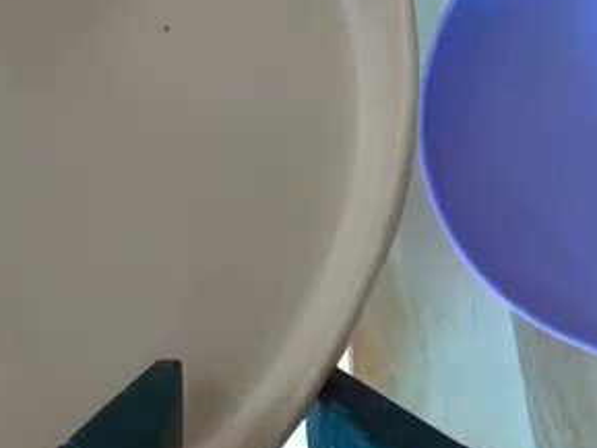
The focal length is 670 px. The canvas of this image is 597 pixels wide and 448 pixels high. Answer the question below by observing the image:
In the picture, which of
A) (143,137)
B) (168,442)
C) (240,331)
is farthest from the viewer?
(143,137)

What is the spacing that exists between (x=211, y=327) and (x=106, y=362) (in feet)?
0.073

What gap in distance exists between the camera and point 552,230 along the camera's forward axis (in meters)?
0.296

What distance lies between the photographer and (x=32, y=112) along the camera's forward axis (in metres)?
0.144

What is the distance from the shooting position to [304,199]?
122 mm

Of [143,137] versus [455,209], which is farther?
[455,209]

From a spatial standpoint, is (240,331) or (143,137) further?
(143,137)

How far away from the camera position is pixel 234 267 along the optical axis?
0.122 metres

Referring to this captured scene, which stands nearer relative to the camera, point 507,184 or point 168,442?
point 168,442

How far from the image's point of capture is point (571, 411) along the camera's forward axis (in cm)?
29.7

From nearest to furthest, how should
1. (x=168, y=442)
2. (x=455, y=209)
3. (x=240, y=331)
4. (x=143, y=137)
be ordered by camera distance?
(x=168, y=442), (x=240, y=331), (x=143, y=137), (x=455, y=209)

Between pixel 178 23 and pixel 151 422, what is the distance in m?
0.091

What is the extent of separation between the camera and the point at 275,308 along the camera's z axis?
0.117m

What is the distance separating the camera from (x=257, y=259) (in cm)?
12.1

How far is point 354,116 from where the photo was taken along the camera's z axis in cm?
12.3

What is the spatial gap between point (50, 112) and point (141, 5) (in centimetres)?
3.0

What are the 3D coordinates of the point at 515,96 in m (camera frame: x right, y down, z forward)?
(0.090, -0.054, 0.308)

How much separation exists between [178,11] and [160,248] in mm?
51

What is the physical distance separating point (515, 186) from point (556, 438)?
0.358ft

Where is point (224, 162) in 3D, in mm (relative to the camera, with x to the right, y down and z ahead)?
(-15, -12, 130)

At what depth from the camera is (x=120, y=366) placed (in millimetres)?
121

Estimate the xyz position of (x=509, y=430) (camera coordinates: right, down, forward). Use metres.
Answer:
(0.092, 0.092, 0.308)
